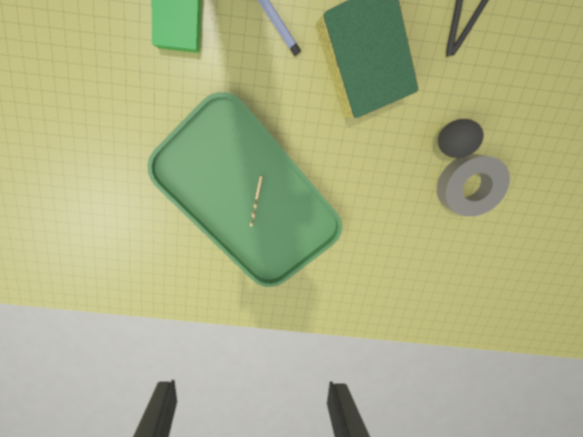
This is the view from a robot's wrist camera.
Please tell me whether the block at (176, 20) or the tray at (224, 189) is farther from the camera.

The tray.

At what distance from the camera does the ball at (461, 138) appear, in cm?

Looks like 33.7 cm.

Next, the distance between the sponge at (367, 52) and the spot at pixel (405, 156). Give it in cm.

Best guess: 12.6 cm.

What depth would a depth sensor at the camera report for the sponge at (367, 52), in cm?

Somewhere near 29.6 cm.

Report the depth value at the pencil at (277, 22). Give it in cm.

Maybe 30.4 cm.

For this image, is the camera closer to the spot at pixel (426, 193) or not, when compared with the spot at pixel (204, 409)?

yes

